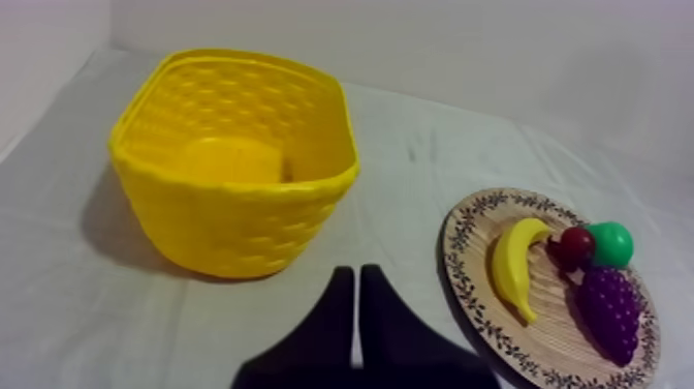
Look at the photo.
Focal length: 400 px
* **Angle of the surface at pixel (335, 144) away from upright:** 10°
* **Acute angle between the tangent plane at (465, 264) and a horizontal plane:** 4°
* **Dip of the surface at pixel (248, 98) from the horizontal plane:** 84°
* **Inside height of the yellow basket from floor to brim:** 0.11 m
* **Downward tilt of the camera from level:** 38°
